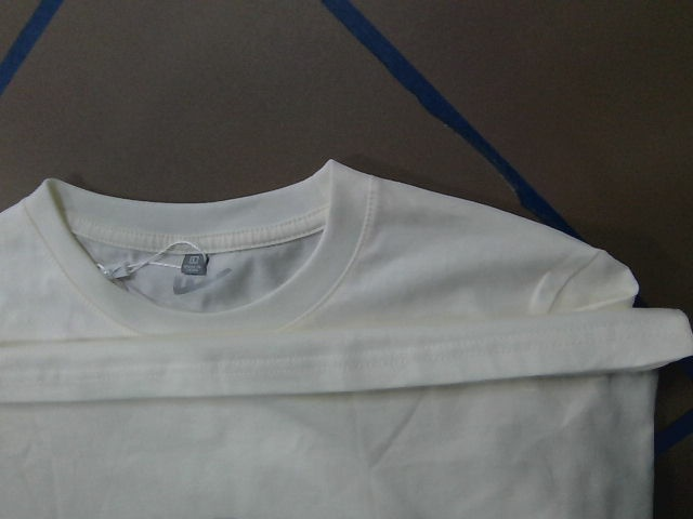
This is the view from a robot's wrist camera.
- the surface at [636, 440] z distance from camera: 26.0 centimetres.
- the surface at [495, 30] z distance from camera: 23.8 centimetres.
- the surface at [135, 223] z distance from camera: 28.5 centimetres.
